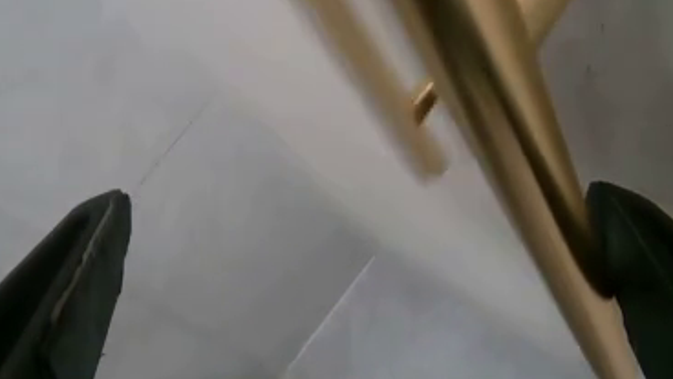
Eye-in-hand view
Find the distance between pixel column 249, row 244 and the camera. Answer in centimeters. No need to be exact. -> The camera's distance to pixel column 249, row 244 comes out to 71 centimetres.
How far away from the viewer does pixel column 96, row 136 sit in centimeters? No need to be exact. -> From the lens, pixel column 96, row 136 is about 54 centimetres away.
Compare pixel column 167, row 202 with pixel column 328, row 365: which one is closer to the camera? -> Depth-wise, of pixel column 167, row 202 and pixel column 328, row 365, the nearer is pixel column 167, row 202.
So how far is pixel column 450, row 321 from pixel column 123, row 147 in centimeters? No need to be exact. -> Going straight from pixel column 450, row 321 to pixel column 123, row 147 covers 46 centimetres.
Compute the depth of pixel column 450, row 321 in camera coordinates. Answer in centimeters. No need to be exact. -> Seen from the camera, pixel column 450, row 321 lies at a depth of 78 centimetres.
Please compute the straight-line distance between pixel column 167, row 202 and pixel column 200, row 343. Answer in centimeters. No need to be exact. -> The distance separating pixel column 167, row 202 and pixel column 200, row 343 is roughly 21 centimetres.
